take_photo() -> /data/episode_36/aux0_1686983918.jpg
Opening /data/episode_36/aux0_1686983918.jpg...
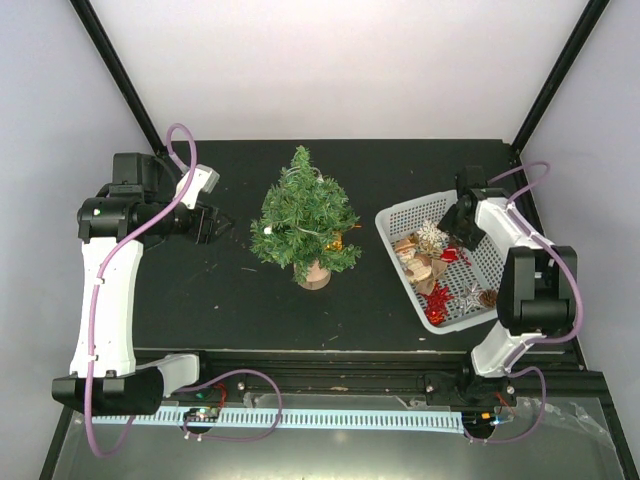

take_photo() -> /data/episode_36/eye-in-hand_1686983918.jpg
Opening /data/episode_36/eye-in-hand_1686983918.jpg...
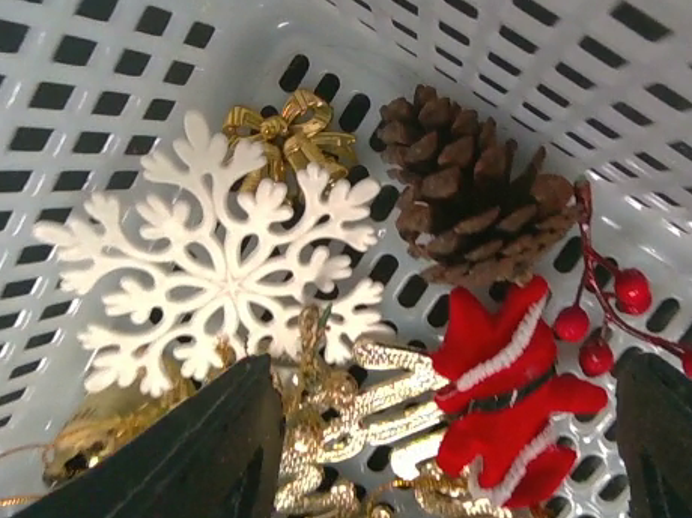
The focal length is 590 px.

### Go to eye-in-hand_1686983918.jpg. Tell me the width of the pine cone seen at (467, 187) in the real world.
approximately 3.1 centimetres

